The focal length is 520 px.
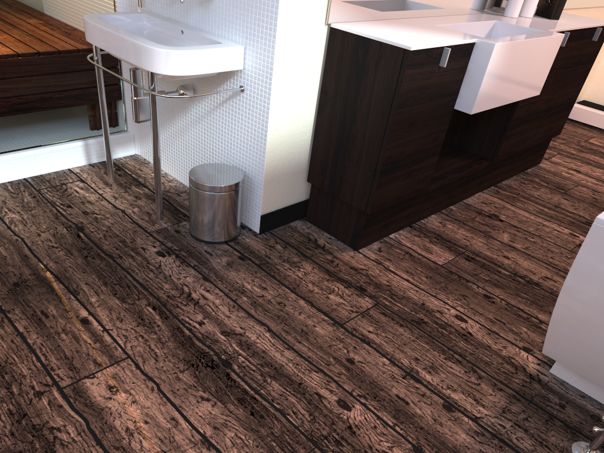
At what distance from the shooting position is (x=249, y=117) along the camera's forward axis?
2.03 m

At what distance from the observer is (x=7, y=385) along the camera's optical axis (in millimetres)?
1477

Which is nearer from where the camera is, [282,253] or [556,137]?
[282,253]

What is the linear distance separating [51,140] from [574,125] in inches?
148

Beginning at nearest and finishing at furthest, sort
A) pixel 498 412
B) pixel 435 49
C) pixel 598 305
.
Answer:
pixel 598 305 → pixel 498 412 → pixel 435 49

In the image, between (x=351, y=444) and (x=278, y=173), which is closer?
(x=351, y=444)

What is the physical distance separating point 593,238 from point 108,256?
164cm

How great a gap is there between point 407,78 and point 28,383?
59.9 inches

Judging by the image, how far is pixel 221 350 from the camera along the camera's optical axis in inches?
66.1

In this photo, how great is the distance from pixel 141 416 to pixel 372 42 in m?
1.41

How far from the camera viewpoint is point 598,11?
143 inches

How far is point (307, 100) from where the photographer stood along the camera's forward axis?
2053mm

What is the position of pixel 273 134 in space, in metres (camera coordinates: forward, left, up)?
(2.02, 0.11, 0.44)

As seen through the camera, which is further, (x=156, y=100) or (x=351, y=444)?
(x=156, y=100)

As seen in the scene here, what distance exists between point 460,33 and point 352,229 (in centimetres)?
87

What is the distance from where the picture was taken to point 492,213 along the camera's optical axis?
2.69m

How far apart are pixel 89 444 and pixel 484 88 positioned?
72.1 inches

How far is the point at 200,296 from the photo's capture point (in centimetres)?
189

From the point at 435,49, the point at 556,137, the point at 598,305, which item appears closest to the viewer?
the point at 598,305

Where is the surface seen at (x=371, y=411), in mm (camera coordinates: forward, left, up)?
(1548, -205, -486)

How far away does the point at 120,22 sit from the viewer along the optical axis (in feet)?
7.08

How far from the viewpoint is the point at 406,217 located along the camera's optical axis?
2413 millimetres

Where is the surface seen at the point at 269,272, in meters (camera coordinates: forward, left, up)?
(2.05, 0.13, -0.10)
